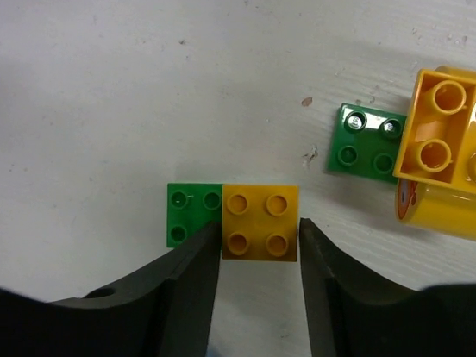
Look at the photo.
Which way should the yellow lego at (473, 140) be pushed to move it toward the middle of the photo, right or left?

Left.

Would a stick that only spans the distance from the camera to the yellow lego at (473, 140) be long enough to touch the yellow-orange lego at (259, 213) from the camera?

No.

Splitting the photo down the middle, which half would be wrong to throw away if the green brick at (368, 134) is needed, left or right?

Right.

Cropping away the half of the image with the green brick at (368, 134), which half would be kept, right or left?

Left.

Reading across the image the way English is read, which one comes earlier, the yellow lego at (473, 140) or the yellow-orange lego at (259, 213)?

The yellow-orange lego.

